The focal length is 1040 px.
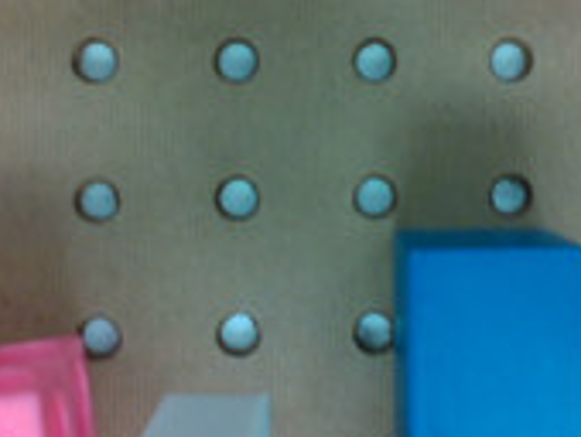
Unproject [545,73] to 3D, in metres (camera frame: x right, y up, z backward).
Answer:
(0.046, 0.026, -0.187)

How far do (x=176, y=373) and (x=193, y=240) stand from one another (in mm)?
24

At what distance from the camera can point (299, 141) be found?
18.7 cm

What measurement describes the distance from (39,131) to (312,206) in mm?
50

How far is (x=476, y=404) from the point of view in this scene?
16.3 centimetres

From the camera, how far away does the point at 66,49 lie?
0.604 ft

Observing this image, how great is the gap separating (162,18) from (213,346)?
59 mm

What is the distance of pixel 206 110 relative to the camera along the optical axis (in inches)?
7.31

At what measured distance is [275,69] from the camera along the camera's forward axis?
0.609 ft

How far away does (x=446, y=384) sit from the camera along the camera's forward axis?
0.162 metres

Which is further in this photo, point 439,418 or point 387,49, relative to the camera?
point 387,49

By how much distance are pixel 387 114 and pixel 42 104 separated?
0.061 m

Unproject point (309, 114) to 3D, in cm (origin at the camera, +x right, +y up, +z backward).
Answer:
(0.3, 1.9, -18.6)

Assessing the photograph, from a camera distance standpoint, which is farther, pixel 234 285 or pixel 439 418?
pixel 234 285

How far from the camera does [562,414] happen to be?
16.3cm

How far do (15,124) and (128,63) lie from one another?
22 mm

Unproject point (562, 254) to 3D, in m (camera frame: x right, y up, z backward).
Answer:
(0.042, -0.005, -0.160)

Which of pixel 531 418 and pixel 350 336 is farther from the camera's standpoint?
pixel 350 336

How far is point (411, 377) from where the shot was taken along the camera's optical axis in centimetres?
16.3

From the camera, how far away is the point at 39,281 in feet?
0.616
